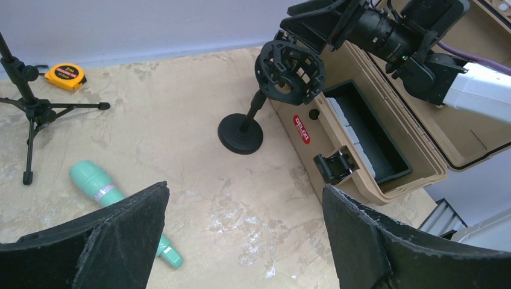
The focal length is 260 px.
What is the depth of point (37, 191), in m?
0.411
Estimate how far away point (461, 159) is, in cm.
54.3
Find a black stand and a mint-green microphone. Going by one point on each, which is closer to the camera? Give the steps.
Black stand: at (240, 130), depth ≈ 60.6 cm
Mint-green microphone: at (91, 179), depth ≈ 41.1 cm
Compare the depths: 41.1 < 60.6
Closer: mint-green microphone
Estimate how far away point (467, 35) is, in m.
0.525
